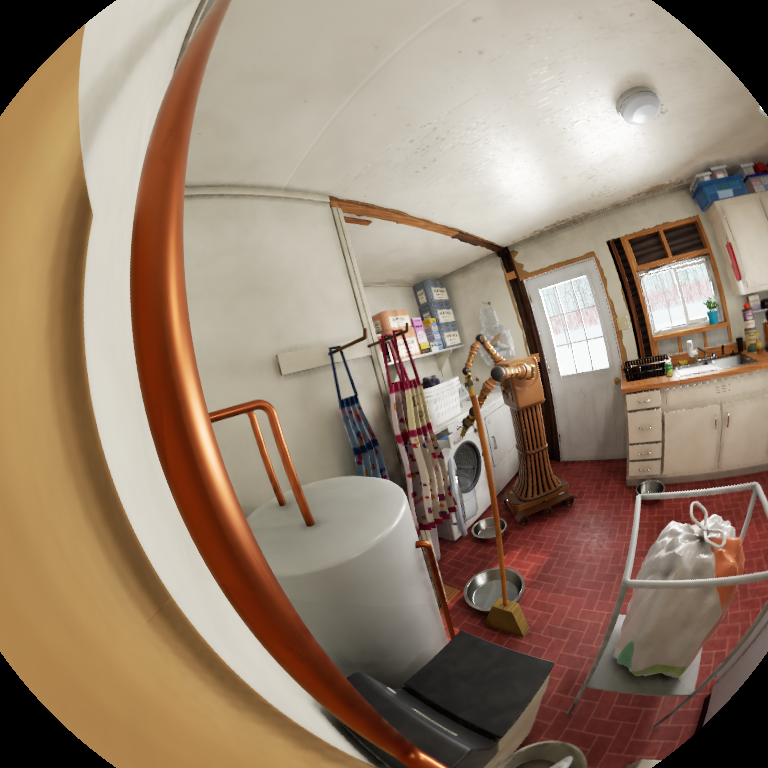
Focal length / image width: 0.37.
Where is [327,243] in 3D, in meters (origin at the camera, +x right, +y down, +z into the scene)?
(-0.267, -0.664, 1.203)

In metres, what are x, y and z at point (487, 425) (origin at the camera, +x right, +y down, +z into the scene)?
(0.959, 0.384, 2.477)

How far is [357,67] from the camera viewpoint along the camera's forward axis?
478 millimetres

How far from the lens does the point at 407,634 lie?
51.7cm

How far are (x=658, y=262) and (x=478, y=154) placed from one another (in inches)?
78.76

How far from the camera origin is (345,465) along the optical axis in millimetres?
1116

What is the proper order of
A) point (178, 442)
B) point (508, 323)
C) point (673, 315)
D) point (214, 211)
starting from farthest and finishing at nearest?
point (673, 315) → point (508, 323) → point (214, 211) → point (178, 442)

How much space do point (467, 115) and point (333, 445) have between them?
4.980 ft

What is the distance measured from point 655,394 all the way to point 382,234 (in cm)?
237.5

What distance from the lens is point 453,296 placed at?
3294mm

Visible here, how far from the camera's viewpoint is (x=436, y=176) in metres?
1.235

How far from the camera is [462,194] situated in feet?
4.802

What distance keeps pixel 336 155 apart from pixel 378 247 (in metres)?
1.150

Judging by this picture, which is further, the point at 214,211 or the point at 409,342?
the point at 409,342

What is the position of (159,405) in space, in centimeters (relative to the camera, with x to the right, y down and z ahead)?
(-7.1, 0.7, 7.0)

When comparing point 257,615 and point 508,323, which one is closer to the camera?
point 257,615

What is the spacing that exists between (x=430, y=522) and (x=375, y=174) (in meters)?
1.632

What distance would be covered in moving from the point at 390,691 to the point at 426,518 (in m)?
0.831

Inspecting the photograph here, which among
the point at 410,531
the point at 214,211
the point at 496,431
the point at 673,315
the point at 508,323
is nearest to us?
the point at 410,531

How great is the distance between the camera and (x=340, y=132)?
2.588ft

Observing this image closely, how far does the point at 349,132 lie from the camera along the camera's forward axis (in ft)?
2.626

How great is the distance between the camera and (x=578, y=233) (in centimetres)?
199.5

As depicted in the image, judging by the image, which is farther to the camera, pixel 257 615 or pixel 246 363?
pixel 246 363
